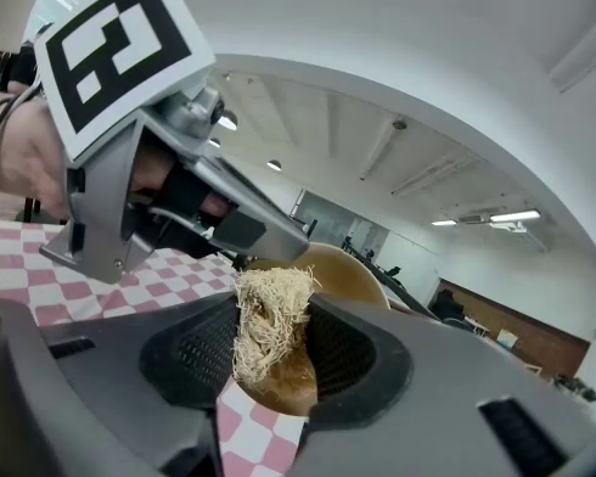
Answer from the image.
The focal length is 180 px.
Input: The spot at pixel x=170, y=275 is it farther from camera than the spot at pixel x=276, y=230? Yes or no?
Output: Yes
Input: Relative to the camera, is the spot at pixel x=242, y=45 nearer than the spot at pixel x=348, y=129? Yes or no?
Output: Yes
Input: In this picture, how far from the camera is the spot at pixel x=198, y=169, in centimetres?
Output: Approximately 7 centimeters
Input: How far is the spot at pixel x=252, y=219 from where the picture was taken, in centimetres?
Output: Approximately 10 centimeters
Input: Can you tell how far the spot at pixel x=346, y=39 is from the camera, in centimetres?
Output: Approximately 84 centimeters
